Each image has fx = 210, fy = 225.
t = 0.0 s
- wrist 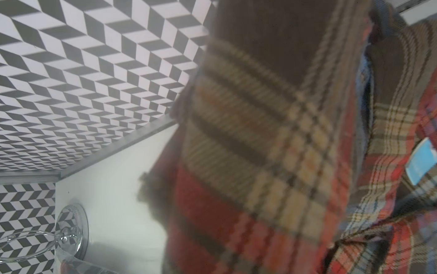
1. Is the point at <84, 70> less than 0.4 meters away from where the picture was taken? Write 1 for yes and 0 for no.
1
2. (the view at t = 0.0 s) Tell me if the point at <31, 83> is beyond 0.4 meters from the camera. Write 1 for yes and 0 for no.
0
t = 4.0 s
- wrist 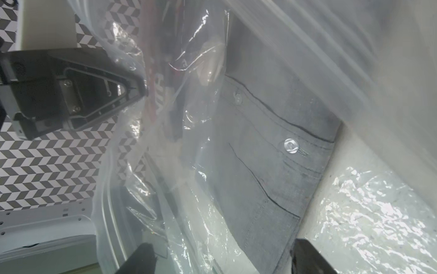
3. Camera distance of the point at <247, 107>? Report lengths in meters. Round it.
around 0.22 meters
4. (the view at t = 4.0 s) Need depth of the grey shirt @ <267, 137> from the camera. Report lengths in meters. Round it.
around 0.20 meters
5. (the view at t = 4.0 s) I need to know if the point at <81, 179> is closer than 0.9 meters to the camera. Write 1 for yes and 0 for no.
1
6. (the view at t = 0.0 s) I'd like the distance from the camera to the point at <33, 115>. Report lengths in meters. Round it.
around 0.34 meters
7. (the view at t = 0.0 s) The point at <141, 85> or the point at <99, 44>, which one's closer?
the point at <99, 44>
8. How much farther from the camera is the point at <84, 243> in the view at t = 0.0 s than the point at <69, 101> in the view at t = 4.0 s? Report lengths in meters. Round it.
0.38 meters
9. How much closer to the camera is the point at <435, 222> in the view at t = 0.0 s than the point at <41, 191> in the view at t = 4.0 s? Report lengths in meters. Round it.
0.36 meters
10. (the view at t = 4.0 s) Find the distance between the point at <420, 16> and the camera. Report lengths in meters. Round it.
around 0.12 meters
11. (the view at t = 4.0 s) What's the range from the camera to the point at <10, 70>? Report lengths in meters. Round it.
around 0.13 meters
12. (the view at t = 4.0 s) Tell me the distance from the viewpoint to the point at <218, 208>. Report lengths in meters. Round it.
around 0.28 meters
